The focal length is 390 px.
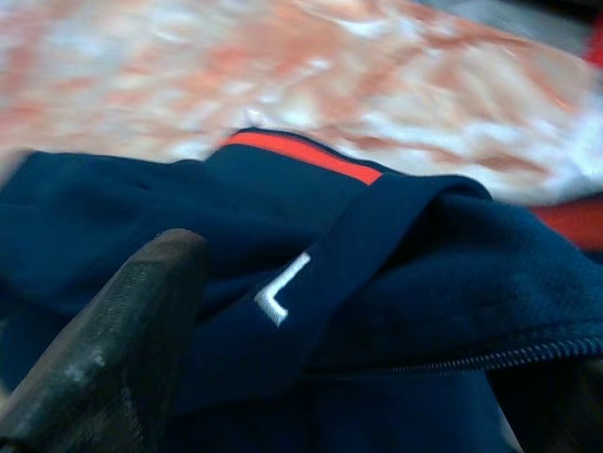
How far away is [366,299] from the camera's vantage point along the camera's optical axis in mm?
87

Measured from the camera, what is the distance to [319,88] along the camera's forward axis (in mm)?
286

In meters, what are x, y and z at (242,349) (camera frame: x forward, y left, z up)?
(0.095, 0.016, -0.031)

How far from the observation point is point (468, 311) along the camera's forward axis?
72 mm

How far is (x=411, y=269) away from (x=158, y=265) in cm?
5.2

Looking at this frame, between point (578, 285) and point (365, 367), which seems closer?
point (578, 285)

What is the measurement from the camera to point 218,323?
0.324 feet

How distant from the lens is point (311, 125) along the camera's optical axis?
26.9 cm

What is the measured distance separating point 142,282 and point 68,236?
0.090m

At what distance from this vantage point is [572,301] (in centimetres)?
6.3

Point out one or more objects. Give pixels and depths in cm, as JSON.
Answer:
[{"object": "cloth", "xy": [396, 284], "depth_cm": 8.3}]

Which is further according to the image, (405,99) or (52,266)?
(405,99)

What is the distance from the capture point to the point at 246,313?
0.094 m

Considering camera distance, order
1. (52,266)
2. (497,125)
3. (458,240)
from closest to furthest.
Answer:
(458,240)
(52,266)
(497,125)

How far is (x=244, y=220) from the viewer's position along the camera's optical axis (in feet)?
0.429

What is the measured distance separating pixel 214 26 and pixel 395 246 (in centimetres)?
31.4

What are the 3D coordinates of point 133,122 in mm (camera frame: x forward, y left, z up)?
(264, 120, 72)

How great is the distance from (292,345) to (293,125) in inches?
7.96
